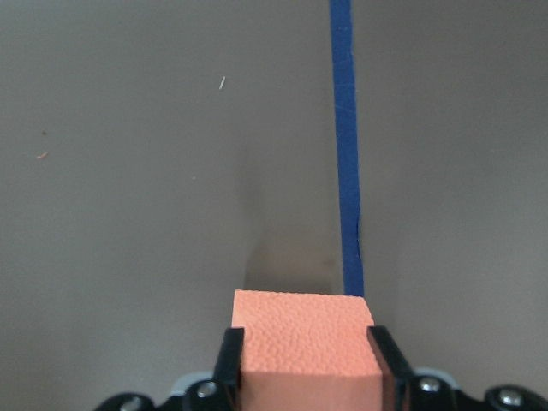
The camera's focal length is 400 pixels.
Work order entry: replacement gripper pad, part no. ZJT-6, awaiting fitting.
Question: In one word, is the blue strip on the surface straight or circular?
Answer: Straight

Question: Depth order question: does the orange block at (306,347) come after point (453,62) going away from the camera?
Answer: no

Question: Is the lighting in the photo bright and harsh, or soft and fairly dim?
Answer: The lighting is soft and fairly dim.

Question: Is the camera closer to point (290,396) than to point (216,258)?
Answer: yes

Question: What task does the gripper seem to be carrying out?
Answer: It seems to be grasping a block to pick it up or put it down.

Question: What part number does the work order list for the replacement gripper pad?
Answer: ZJT-6

